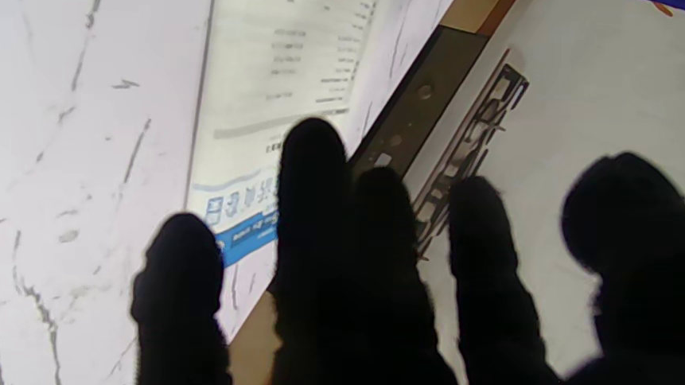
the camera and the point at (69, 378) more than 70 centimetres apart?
Nope

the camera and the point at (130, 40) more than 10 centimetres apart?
Yep

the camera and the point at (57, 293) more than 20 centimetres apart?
Yep

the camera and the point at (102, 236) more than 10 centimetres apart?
Yep

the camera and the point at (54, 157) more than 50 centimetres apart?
Nope

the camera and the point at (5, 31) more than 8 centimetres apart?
Yep

